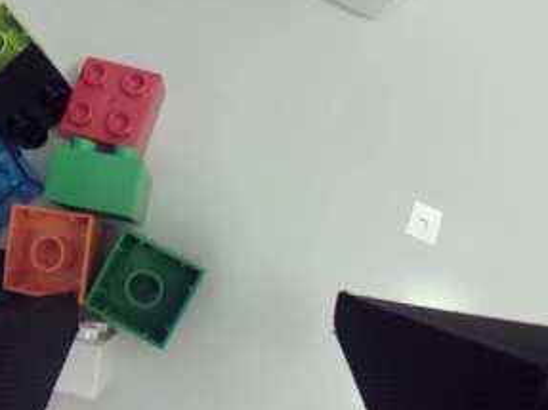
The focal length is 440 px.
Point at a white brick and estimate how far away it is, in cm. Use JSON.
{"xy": [83, 370], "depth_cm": 13.0}
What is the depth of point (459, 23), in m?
0.189
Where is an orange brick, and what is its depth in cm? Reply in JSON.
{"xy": [48, 248], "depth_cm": 15.0}
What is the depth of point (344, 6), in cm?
18.5
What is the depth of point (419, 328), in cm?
7.5
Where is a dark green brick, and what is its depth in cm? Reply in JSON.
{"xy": [146, 285], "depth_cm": 14.9}
